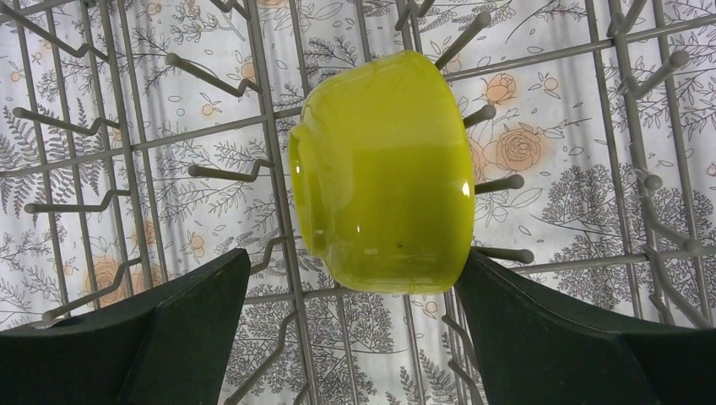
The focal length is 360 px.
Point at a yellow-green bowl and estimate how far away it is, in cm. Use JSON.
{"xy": [381, 162], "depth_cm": 12.1}
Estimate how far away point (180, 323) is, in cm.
9.0
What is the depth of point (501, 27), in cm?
22.5
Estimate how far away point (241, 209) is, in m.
0.261
